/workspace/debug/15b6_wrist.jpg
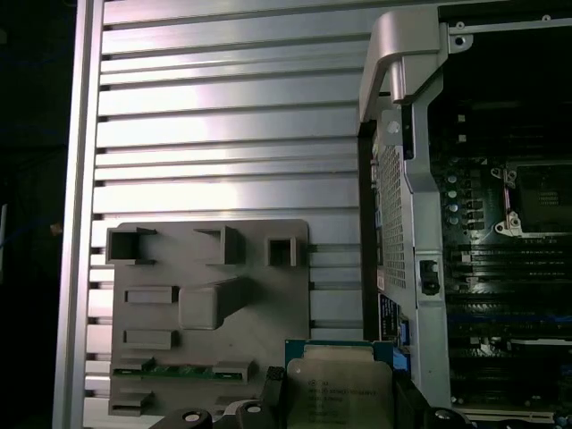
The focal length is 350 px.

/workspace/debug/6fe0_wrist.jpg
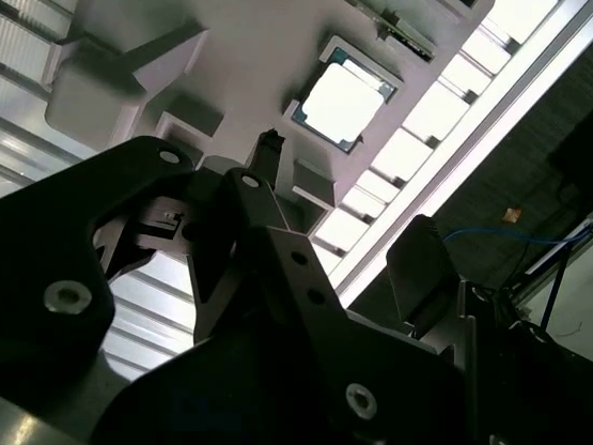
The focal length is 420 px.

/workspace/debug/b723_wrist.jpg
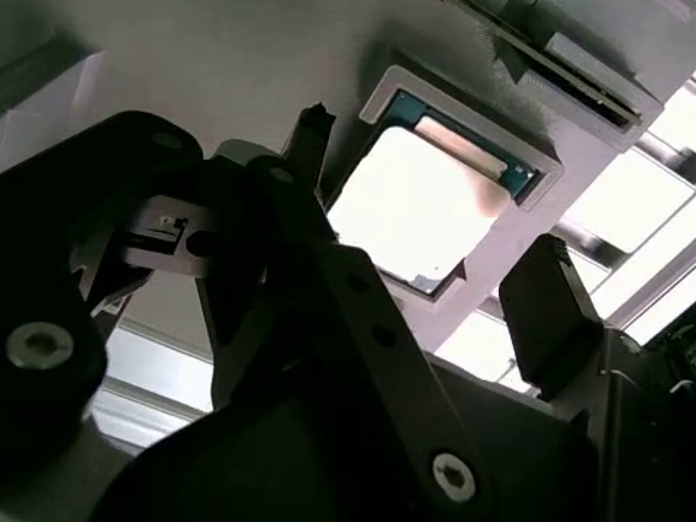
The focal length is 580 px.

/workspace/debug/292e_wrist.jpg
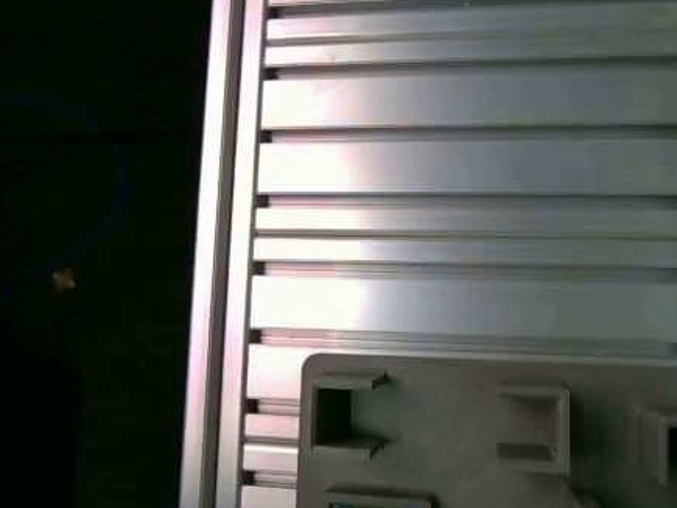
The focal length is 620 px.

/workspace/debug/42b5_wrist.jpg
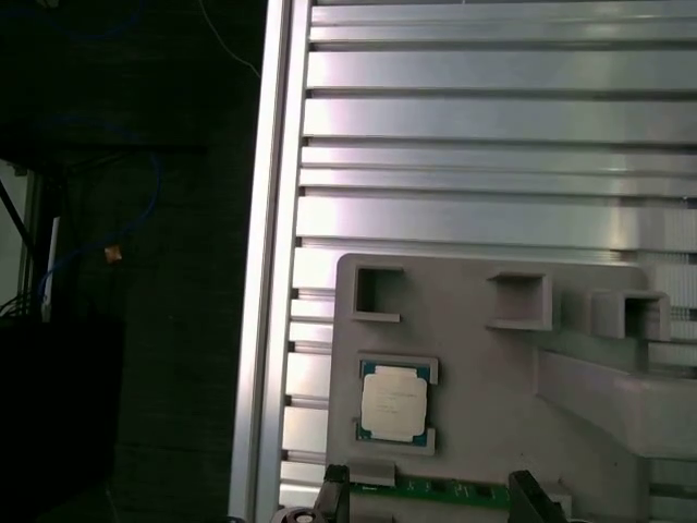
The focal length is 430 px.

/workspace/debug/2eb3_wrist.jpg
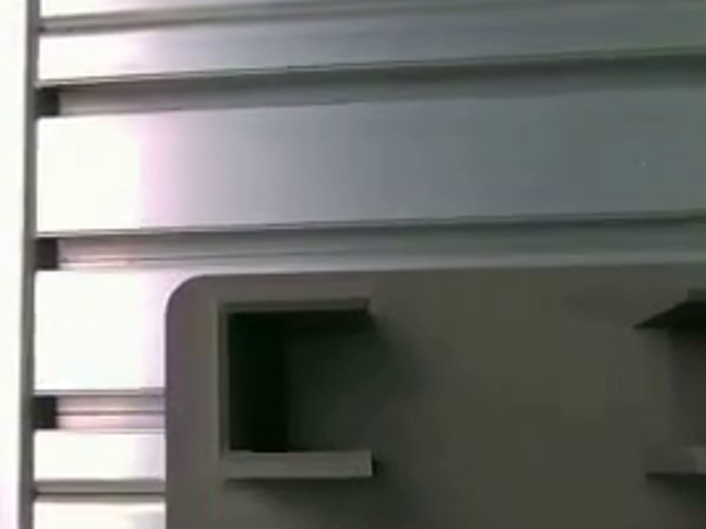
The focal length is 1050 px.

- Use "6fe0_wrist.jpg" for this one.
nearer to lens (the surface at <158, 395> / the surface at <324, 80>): surface at <158, 395>
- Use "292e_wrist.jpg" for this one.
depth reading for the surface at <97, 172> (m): 1.358
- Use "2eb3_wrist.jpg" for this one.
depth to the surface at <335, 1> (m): 0.267
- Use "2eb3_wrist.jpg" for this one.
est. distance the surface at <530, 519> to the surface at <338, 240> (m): 0.079
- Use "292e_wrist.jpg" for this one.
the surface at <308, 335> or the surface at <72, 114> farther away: surface at <72, 114>
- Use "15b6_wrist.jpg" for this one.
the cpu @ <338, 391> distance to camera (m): 0.128
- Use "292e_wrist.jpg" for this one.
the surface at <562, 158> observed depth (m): 0.333
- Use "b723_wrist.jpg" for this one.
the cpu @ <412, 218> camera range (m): 0.166
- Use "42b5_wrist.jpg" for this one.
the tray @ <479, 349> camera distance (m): 0.303
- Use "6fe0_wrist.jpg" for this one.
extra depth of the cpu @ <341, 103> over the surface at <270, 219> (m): 0.172
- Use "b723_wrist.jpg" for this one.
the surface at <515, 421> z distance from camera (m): 0.086
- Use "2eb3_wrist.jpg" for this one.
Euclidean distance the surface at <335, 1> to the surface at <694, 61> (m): 0.088
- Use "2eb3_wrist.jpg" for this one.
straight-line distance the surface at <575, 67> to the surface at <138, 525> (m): 0.154
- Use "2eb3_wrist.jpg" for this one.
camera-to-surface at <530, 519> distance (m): 0.237
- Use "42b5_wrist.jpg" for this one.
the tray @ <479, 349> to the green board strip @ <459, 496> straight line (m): 0.096
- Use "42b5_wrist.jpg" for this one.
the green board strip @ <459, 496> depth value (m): 0.276
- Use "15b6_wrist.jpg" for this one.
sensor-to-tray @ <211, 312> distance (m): 0.238
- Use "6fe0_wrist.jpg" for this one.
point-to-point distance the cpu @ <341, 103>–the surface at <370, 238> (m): 0.126
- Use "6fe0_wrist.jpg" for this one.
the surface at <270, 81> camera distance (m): 0.284
